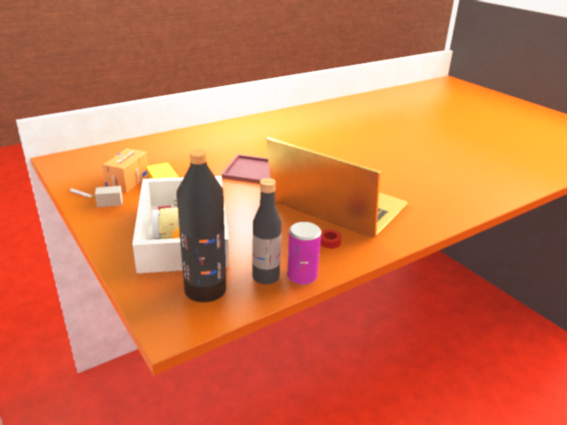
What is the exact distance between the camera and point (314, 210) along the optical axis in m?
1.34

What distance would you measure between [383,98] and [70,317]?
1.52 metres

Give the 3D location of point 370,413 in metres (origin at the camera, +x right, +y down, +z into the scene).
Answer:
(0.328, 0.759, 1.954)

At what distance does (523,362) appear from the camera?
7.227ft

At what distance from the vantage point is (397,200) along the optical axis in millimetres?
1418

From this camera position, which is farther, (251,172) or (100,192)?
(251,172)

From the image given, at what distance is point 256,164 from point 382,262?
0.58m

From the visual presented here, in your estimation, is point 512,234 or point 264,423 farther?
point 512,234

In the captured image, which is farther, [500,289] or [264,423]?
[500,289]

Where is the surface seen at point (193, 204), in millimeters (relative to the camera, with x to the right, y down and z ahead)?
(-162, -14, 934)

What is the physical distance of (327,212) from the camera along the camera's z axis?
4.310 ft

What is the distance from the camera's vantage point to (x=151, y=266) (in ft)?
3.68

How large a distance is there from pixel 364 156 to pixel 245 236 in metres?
0.61

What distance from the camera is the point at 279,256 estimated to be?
3.582ft

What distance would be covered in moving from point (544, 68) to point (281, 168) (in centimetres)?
143.7

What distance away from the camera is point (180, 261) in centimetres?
112.7

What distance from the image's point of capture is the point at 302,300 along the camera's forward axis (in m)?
1.07
